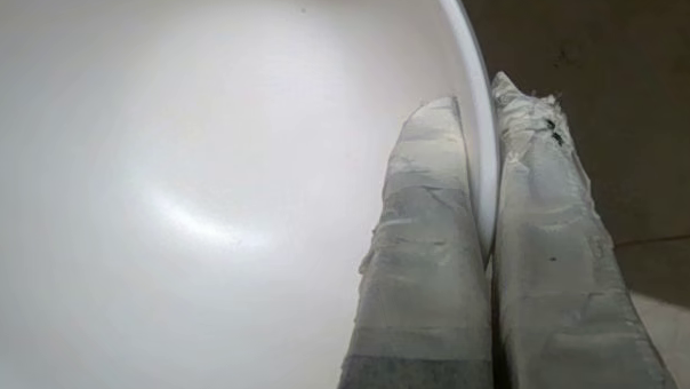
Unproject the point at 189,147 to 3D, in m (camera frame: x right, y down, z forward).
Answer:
(-0.035, -0.011, 0.171)

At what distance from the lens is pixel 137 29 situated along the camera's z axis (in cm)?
16.2

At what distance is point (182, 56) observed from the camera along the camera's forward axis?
0.545 ft

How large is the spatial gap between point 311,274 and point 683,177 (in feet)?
1.92

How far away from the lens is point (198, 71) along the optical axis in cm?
16.7

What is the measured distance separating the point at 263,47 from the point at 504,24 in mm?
573

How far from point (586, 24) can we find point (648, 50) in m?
0.06

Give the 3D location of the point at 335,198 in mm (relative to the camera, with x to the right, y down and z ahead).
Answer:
(-2, 1, 163)

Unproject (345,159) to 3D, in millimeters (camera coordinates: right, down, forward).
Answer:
(0, -8, 161)

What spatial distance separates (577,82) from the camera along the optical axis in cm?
67.5

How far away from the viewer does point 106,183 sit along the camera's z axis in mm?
168

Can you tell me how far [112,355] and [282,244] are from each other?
4.1cm

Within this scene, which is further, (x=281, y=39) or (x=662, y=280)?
(x=662, y=280)

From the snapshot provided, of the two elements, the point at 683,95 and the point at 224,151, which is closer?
the point at 224,151

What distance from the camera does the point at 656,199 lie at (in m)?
0.66

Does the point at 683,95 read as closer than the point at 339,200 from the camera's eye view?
No

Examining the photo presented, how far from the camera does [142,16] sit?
16.1 cm

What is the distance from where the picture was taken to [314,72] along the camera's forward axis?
0.16 m

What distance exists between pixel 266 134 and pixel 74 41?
44 mm

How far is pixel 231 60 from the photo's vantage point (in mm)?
165

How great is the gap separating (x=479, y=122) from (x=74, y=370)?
0.10 meters
